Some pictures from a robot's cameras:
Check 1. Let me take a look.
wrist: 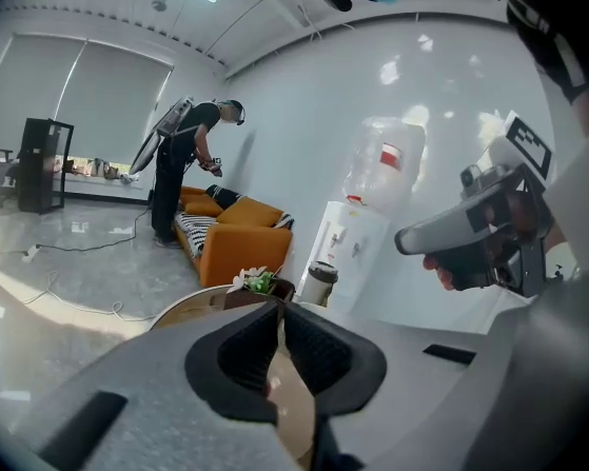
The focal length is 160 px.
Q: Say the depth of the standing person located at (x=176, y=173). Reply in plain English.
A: About 107.9 centimetres.
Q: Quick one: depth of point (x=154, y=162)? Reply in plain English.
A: 190.6 centimetres.
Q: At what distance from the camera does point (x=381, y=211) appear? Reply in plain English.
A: 74.8 centimetres from the camera.
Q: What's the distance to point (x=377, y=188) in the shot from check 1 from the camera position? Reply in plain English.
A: 69.8 centimetres.
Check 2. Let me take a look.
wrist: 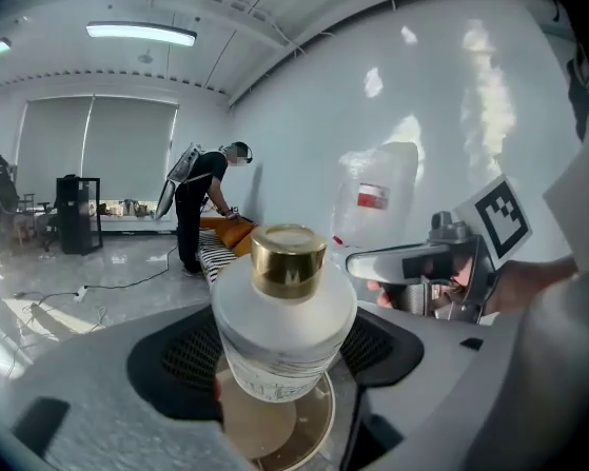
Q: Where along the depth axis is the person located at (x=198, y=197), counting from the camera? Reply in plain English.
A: Maybe 136.8 centimetres.
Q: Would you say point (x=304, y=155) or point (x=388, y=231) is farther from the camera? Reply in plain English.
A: Point (x=304, y=155), it's more distant.
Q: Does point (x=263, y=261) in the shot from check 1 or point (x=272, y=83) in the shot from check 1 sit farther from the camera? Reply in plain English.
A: It would be point (x=272, y=83) in the shot from check 1.
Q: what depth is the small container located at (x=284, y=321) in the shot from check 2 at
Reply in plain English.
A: Its depth is about 6.1 centimetres.
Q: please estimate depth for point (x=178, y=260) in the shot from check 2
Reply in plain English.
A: That's 185.8 centimetres.
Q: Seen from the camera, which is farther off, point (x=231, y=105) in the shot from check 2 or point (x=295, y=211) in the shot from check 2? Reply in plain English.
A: That would be point (x=231, y=105) in the shot from check 2.
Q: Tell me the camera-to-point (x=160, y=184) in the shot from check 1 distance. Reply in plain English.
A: It's roughly 105.4 centimetres from the lens.
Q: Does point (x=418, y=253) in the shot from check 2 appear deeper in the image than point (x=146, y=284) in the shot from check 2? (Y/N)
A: N.
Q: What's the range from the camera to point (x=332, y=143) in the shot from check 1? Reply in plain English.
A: 108.0 centimetres or so.
